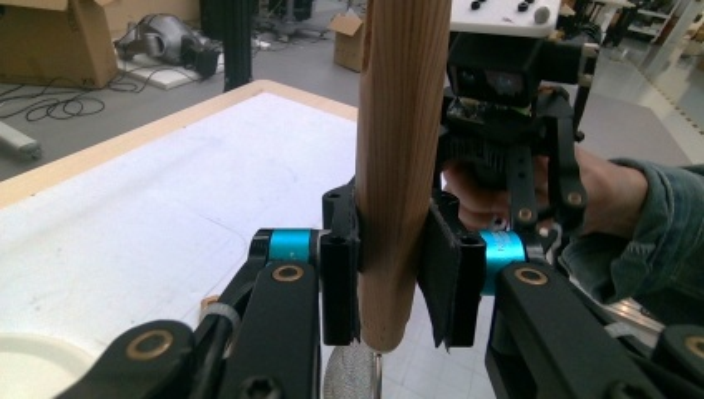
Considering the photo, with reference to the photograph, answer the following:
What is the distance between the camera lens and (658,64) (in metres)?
4.437

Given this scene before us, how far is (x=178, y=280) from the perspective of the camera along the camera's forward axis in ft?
1.028

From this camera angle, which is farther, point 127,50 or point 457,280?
point 127,50

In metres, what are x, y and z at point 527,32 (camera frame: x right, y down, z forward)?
(0.071, -0.068, 0.146)

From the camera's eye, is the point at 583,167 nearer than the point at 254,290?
No

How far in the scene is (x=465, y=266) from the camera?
74mm

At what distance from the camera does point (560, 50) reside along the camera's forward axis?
0.155 m

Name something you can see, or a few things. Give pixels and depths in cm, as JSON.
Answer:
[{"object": "wooden handle", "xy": [402, 157], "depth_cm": 8.3}]

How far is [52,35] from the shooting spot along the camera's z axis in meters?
1.793

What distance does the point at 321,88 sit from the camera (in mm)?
2520

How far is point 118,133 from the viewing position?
166.3 centimetres

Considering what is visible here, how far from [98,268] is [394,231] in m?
0.323

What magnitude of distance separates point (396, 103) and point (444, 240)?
0.032 meters

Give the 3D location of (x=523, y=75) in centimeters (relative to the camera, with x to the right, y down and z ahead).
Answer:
(7.6, -5.5, 16.0)

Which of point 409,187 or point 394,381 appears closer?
point 409,187

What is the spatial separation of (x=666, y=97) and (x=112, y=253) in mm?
4951

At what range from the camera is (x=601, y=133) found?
269.1 centimetres

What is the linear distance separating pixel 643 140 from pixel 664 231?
3238 mm
